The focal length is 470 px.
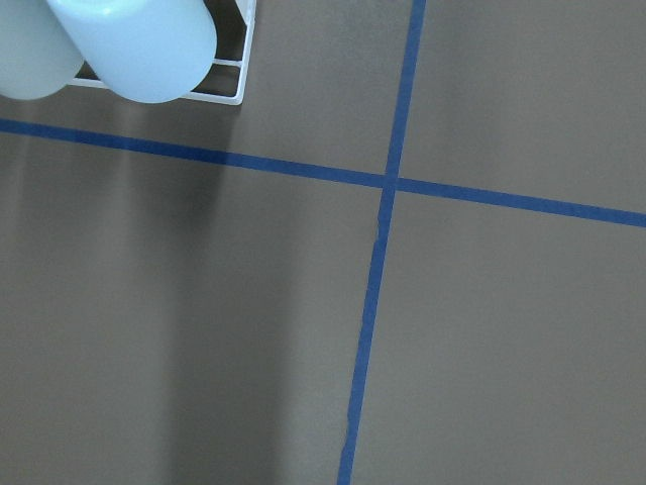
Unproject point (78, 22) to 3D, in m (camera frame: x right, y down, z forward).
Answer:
(-0.108, -0.096, 0.204)

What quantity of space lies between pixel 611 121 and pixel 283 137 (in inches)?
9.62

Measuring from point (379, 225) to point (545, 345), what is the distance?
152mm

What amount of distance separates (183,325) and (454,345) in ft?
0.675

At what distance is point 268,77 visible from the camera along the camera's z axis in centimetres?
35.2

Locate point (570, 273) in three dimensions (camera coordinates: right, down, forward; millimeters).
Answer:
(183, 24, 346)

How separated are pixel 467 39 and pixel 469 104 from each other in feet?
0.159

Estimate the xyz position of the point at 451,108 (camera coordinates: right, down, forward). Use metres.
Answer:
(0.095, -0.099, 0.350)

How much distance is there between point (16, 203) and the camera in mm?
360

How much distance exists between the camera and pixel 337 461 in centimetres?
35.3

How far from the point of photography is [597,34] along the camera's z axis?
0.346 meters

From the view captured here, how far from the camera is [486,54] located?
34.9cm

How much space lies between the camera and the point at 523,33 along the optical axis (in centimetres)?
34.8

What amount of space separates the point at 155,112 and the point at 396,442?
1.014ft

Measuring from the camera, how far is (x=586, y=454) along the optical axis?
34.7cm

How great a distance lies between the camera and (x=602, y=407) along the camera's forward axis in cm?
34.6

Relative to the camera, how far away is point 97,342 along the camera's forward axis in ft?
1.174

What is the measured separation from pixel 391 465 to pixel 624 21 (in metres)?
0.374
